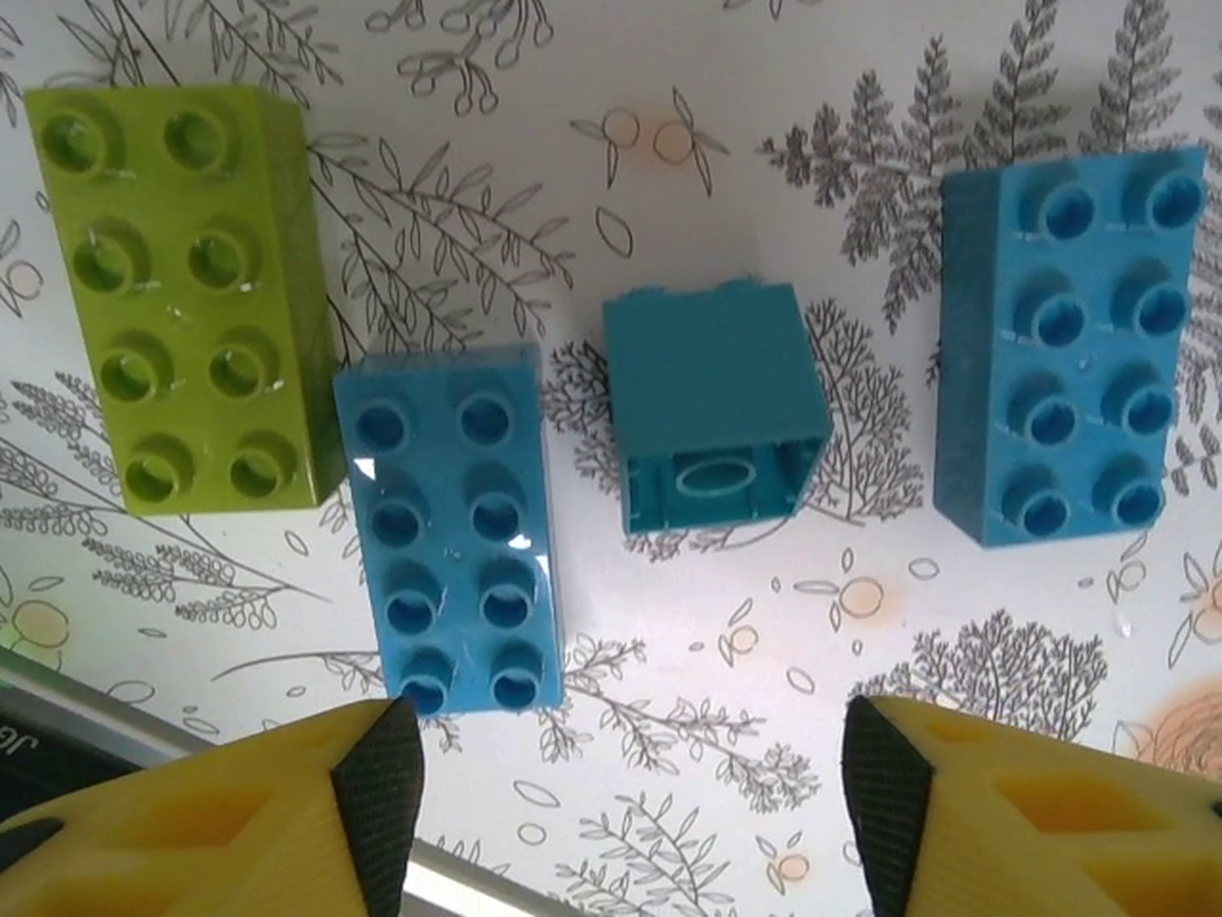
Operator: Give me a length estimate for the green brick located at (172,297). Round it. Use a full sentence.
Robot: The physical length of the green brick located at (172,297) comes to roughly 6 centimeters.
Operator: What is the distance between the green brick located at (172,297) and the blue brick located at (449,554), measured point to point? Round it. Use a full sentence.
Robot: The straight-line distance between the green brick located at (172,297) and the blue brick located at (449,554) is 6 centimeters.
